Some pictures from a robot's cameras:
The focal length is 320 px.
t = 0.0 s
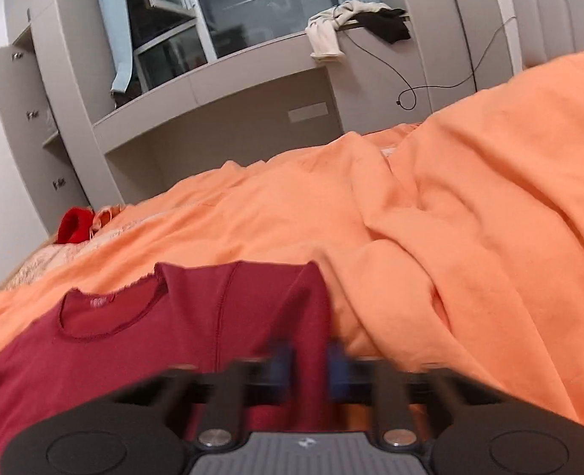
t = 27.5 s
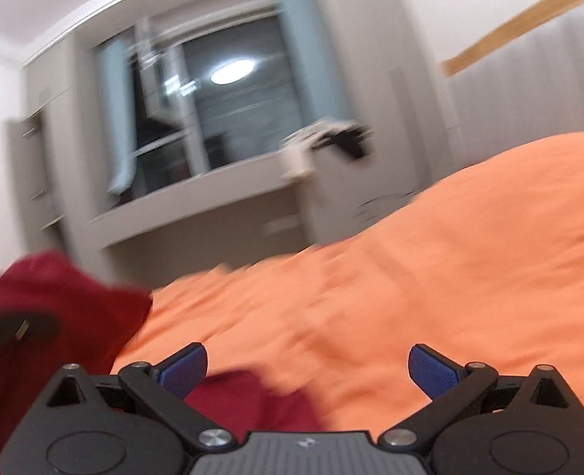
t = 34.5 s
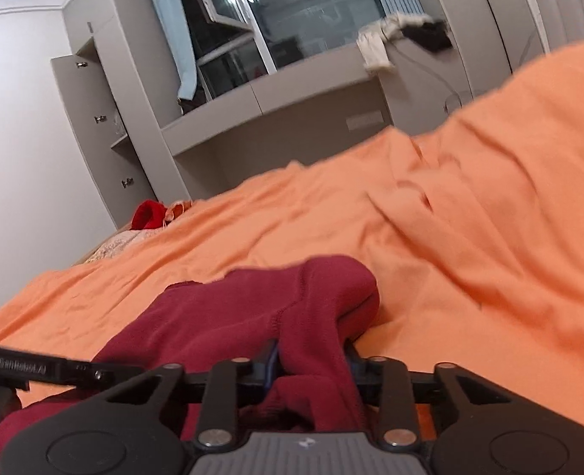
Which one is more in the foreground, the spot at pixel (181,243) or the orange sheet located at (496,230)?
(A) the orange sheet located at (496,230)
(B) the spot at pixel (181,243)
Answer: A
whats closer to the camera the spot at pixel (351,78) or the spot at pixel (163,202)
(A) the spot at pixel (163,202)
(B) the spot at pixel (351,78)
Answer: B
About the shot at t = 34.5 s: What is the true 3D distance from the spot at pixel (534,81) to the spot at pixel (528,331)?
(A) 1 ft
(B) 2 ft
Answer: A
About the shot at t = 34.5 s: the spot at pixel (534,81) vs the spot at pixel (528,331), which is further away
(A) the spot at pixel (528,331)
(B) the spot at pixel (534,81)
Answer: B
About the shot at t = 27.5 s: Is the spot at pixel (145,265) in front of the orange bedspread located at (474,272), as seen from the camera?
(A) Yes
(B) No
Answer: B
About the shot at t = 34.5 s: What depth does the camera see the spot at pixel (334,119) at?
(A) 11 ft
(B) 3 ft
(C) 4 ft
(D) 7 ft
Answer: D
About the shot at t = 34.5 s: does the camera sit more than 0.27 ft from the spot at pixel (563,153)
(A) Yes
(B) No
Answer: A
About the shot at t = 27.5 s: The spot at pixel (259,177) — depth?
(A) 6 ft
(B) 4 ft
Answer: A
